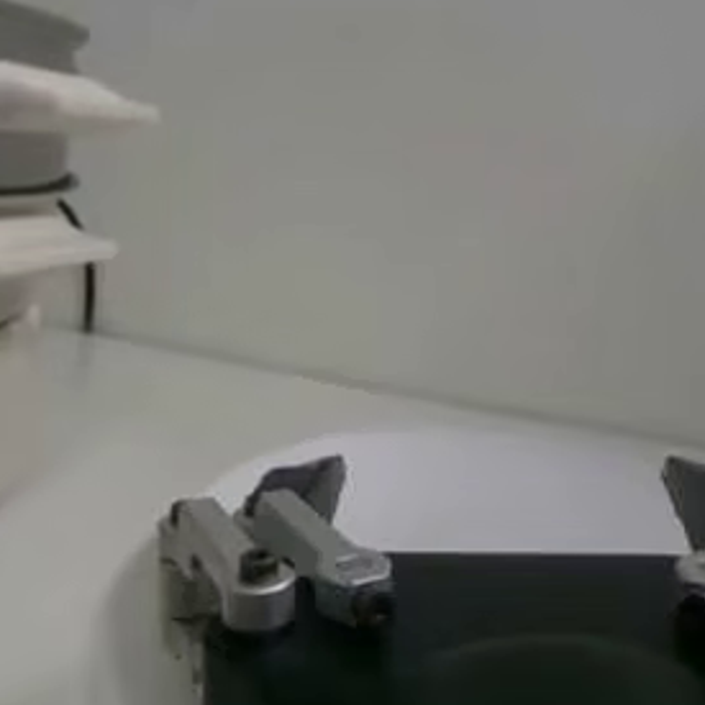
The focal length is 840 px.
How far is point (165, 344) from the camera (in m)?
0.68
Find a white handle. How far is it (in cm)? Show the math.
Pixel: (1, 96)
Endpoints: (39, 131), (50, 71)
Size in pixels = √((50 − 39)² + (131 − 71)²) = 61 px
Actual size ≈ 2.3 cm
Distance = focal length × actual size ÷ size in pixels = 840 × 2.3 ÷ 61 = 31.7 cm
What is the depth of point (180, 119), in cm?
64.9
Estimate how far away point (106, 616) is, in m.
0.32
